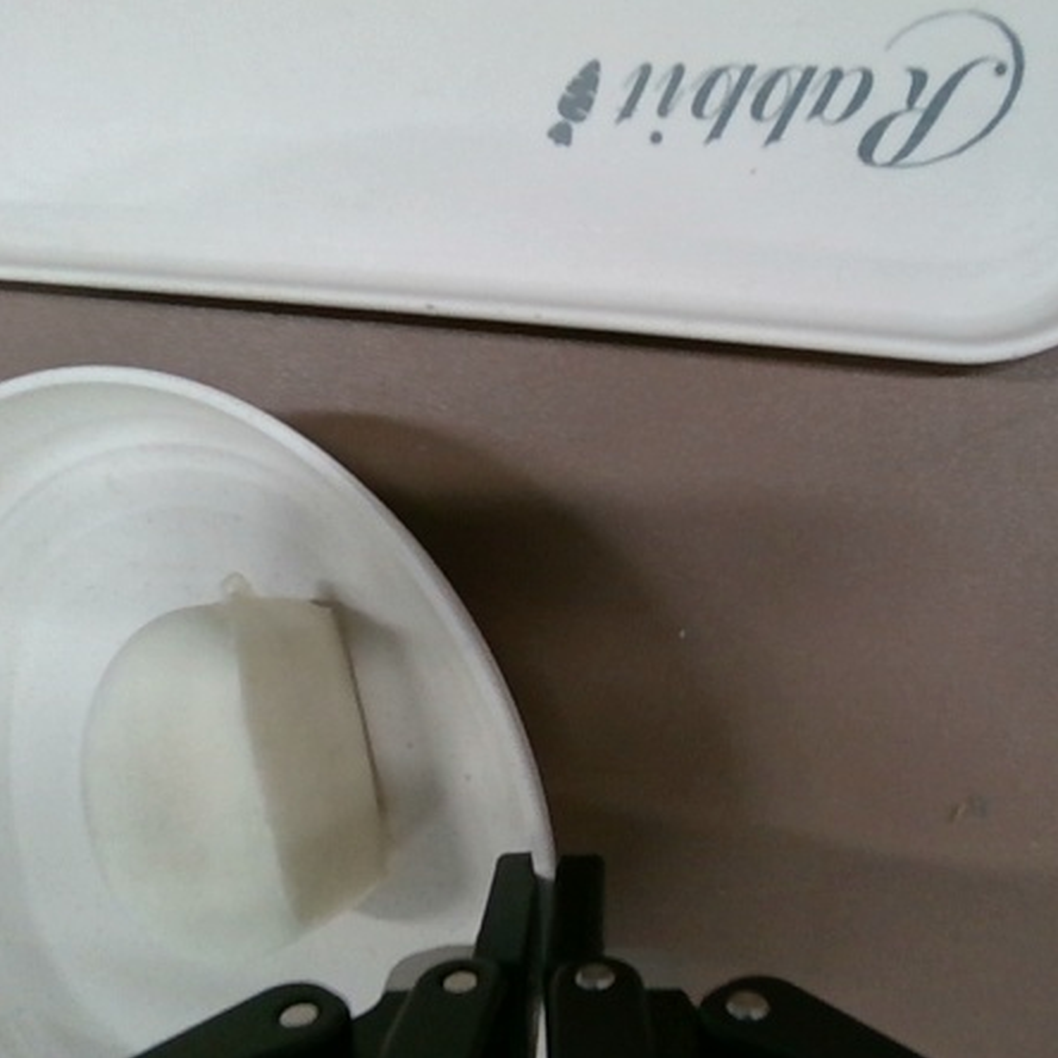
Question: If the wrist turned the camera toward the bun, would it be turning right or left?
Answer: left

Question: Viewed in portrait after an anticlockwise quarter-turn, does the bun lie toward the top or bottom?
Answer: bottom

